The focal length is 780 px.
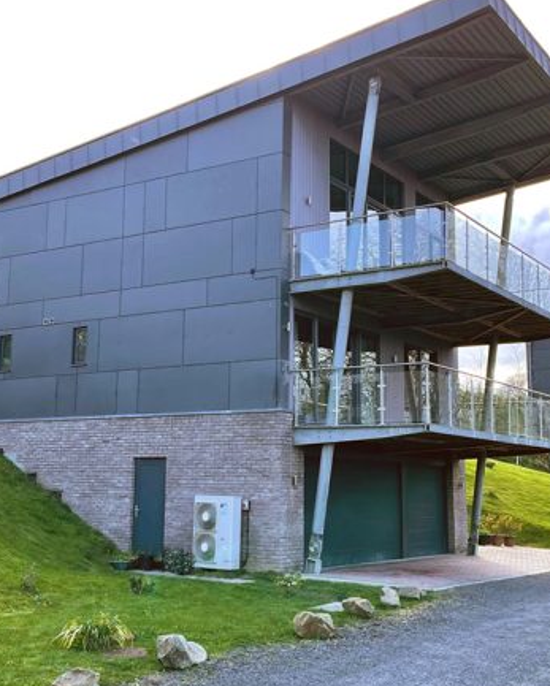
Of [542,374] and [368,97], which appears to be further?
[542,374]

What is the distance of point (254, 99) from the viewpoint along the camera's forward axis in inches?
663

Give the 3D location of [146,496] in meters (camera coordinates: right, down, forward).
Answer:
(-2.87, 3.44, 17.25)

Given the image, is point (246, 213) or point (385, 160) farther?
point (385, 160)

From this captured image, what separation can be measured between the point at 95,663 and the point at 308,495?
9343mm

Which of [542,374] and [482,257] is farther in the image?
[542,374]

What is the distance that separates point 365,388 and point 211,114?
7080 millimetres

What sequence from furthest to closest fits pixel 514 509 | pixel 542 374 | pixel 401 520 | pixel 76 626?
pixel 542 374, pixel 514 509, pixel 401 520, pixel 76 626

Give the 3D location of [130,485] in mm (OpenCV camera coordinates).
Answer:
(-3274, 3238, 17514)

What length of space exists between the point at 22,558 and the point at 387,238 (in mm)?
9019

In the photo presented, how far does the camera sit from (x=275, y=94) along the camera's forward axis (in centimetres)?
1660

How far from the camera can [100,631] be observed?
8.06 meters

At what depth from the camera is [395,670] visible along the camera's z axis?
312 inches

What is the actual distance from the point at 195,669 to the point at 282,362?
8.78 meters

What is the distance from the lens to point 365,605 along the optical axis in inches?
429

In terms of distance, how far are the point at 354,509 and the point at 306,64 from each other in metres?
9.84

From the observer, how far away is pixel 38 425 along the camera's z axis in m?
19.3

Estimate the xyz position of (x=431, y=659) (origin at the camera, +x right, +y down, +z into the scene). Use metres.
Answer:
(1.71, 3.46, 8.46)

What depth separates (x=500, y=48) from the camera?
51.5 ft

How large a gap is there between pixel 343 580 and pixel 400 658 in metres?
5.73

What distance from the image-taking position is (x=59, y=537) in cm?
1616

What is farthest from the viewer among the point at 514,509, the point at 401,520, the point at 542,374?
the point at 542,374

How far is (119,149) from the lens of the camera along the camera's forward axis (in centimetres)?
1906
